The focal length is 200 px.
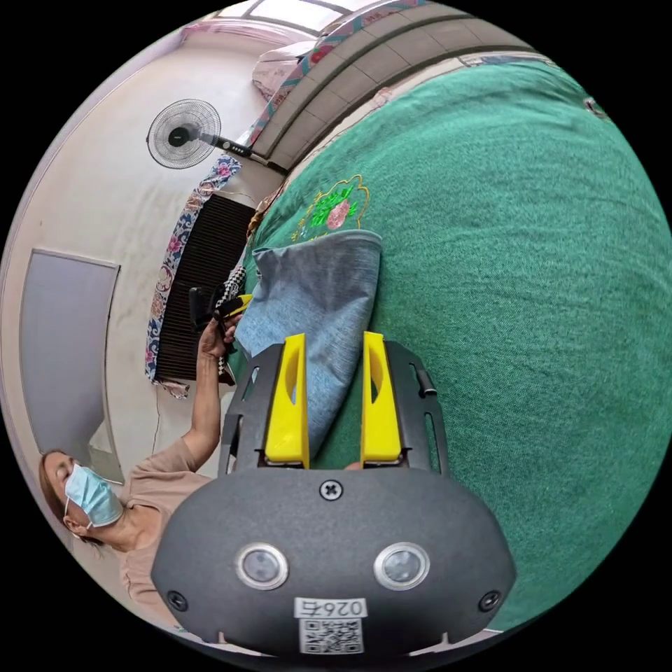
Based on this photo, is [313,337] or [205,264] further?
[205,264]

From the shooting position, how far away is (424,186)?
17.3 centimetres

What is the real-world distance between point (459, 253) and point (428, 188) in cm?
10.1

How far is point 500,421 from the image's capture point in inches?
3.82

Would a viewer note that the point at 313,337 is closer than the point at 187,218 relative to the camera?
Yes

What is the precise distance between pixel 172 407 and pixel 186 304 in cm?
82.9

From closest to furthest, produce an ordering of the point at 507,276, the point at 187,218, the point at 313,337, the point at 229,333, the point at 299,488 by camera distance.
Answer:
the point at 299,488 → the point at 507,276 → the point at 313,337 → the point at 229,333 → the point at 187,218

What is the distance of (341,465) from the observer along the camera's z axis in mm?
203

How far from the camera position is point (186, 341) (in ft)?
3.905

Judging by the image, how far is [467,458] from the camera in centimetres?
10.7

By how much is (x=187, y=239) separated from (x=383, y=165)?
1.471 m

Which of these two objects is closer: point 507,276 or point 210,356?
point 507,276

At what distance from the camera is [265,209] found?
89.8cm

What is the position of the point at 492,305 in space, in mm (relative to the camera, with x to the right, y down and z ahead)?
(111, -24, 115)

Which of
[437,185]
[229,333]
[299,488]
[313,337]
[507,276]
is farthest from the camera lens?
[229,333]

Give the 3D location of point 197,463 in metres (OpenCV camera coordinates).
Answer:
(-0.418, 0.367, 0.420)

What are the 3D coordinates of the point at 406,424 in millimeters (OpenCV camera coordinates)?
(26, 32, 68)

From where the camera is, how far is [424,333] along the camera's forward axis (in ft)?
0.516

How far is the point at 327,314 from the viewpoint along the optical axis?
25.3cm

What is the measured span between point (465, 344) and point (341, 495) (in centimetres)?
13.2

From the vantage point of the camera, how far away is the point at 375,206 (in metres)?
0.239

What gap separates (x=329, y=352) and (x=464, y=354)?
0.142 meters

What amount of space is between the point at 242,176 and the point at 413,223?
184.4 centimetres
